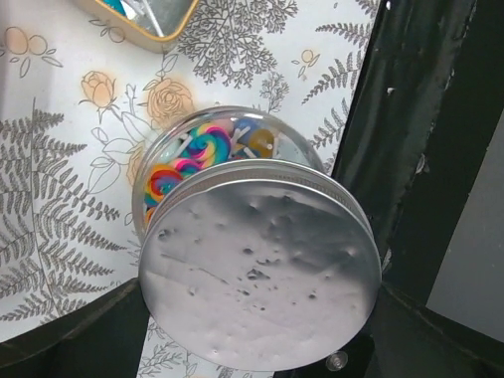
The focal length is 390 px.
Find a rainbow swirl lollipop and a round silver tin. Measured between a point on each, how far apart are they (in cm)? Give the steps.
Rainbow swirl lollipop: pixel (209, 146), depth: about 19.6 cm
Round silver tin: pixel (260, 264), depth: about 12.9 cm
Offset in the image plane: about 6.1 cm
Depth offset = 19.6 - 12.9 = 6.7 cm
Straight-line distance = sqrt(offset in the image plane^2 + depth offset^2) = sqrt(6.1^2 + 6.7^2) = 9.1 cm
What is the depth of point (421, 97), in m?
0.272
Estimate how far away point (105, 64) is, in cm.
21.5
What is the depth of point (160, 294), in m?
0.135
